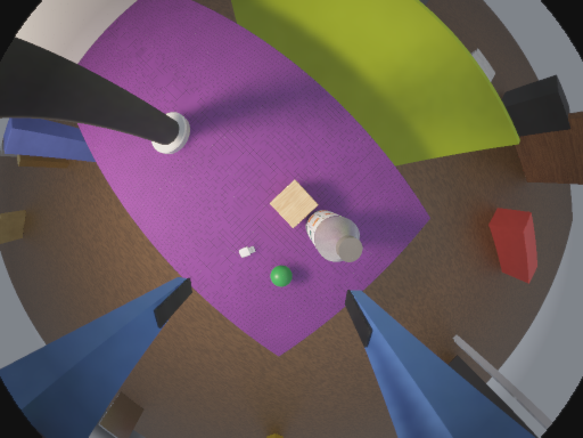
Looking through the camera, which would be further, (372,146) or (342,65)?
(342,65)

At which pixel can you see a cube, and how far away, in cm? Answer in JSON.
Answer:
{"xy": [294, 203], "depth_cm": 34.0}

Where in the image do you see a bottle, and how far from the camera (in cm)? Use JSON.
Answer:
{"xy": [333, 235], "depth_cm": 25.8}

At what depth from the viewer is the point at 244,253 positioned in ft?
1.298

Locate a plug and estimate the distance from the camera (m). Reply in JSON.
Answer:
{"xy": [247, 251], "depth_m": 0.395}

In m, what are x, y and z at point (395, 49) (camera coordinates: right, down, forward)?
(0.295, -0.478, 0.390)

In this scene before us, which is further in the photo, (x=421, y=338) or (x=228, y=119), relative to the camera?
(x=421, y=338)

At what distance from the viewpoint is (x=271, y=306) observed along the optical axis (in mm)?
423

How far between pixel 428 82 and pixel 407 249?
937 mm

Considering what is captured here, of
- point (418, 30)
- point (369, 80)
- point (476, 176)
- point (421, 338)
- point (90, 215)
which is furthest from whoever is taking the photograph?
point (421, 338)

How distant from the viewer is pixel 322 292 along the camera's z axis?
42.4 centimetres

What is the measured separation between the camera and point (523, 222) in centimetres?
78.5

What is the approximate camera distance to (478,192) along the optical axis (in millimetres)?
1071

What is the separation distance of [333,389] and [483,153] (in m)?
2.182

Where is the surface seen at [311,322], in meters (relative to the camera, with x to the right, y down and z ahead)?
(0.046, 0.237, 0.433)

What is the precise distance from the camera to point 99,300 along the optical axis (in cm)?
103.9

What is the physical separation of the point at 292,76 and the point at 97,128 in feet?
1.756

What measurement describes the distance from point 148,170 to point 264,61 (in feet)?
1.151

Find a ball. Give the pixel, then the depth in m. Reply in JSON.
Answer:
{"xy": [281, 275], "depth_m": 0.372}

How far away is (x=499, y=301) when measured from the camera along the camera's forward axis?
124.3 cm

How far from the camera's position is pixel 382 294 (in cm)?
111.4
